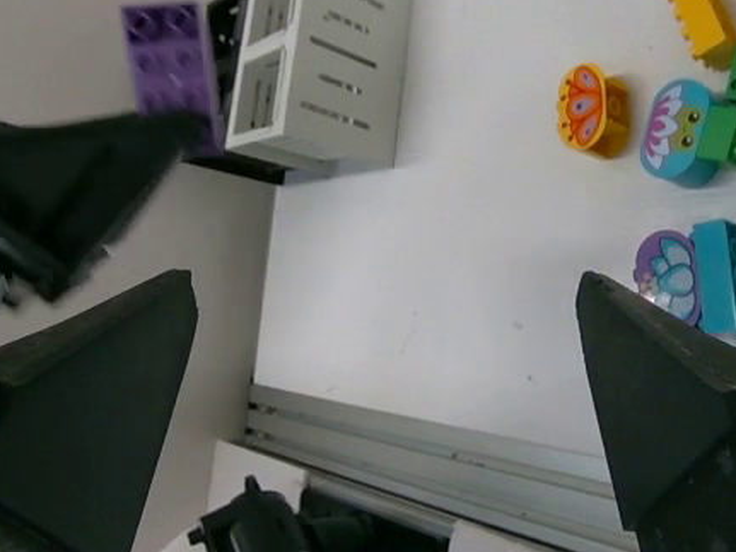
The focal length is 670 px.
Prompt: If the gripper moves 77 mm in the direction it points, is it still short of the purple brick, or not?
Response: yep

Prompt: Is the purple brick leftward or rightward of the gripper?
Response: left

